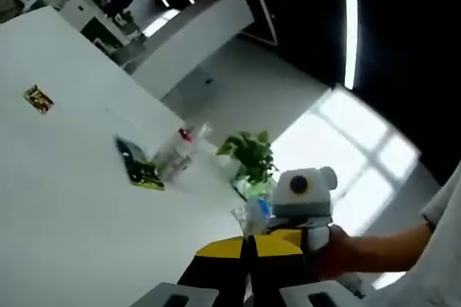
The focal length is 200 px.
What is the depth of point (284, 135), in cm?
280.0
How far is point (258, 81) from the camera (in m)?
3.285
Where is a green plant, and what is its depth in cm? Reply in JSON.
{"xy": [250, 148], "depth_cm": 121.9}
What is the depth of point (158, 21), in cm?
478.5
